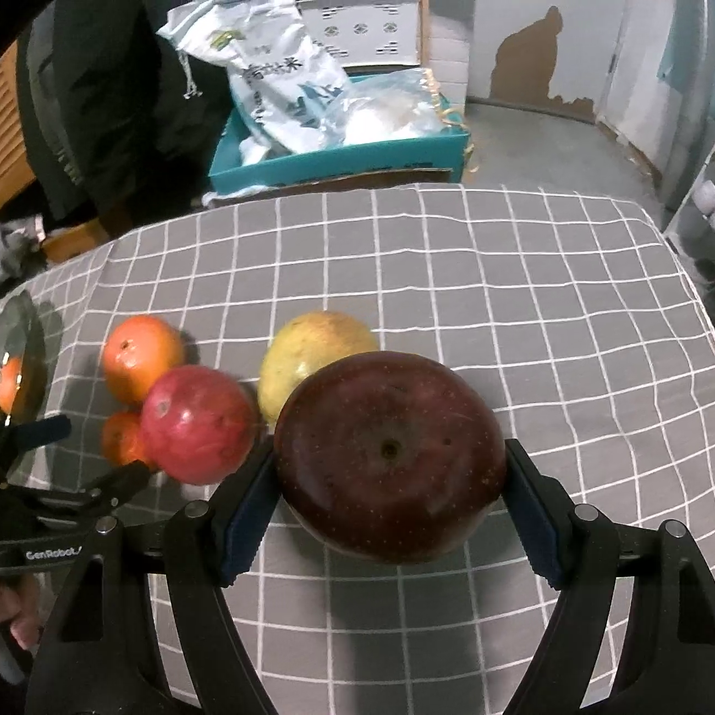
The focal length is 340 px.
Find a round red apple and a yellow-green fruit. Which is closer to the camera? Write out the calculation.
Round red apple: at (389, 450), depth ≈ 8.6 cm
Yellow-green fruit: at (318, 339), depth ≈ 16.4 cm
Comparison: 8.6 < 16.4
Answer: round red apple
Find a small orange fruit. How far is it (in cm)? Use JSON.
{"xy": [144, 346], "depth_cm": 17.6}
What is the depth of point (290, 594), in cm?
15.4
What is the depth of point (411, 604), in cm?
15.1
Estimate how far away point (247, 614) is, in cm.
14.3
